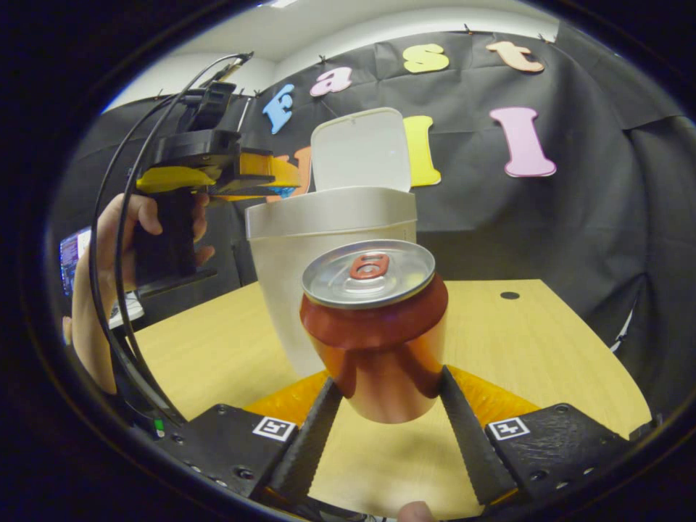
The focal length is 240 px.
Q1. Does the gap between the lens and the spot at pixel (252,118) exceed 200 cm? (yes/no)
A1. No.

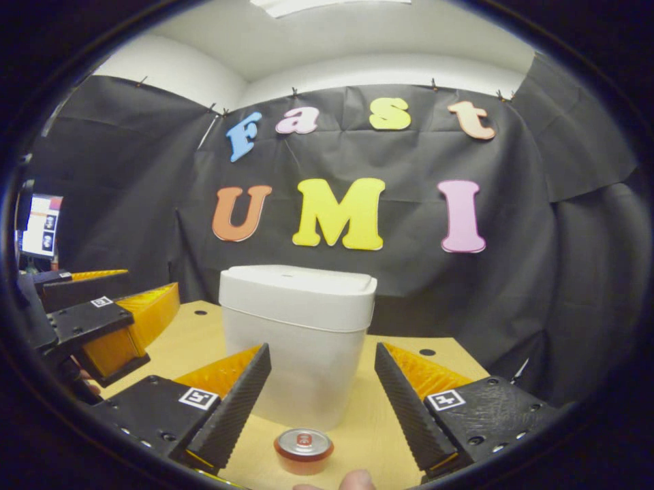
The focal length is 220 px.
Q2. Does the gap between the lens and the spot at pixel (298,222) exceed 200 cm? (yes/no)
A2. No.

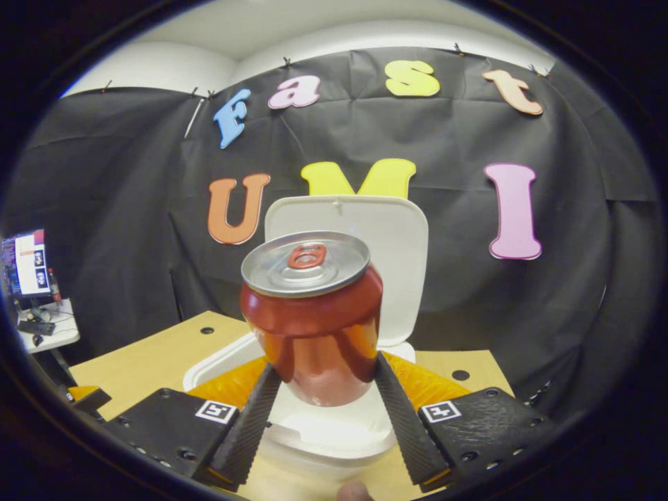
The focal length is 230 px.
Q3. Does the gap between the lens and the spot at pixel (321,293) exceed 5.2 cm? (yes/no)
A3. Yes.

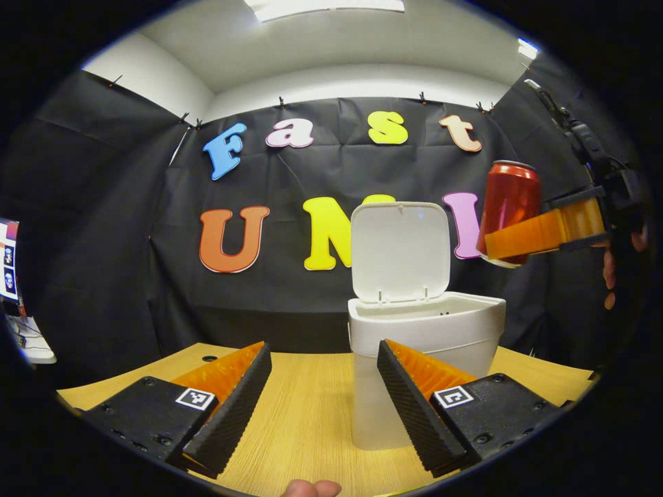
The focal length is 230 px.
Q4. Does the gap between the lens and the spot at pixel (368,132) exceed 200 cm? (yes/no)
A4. No.

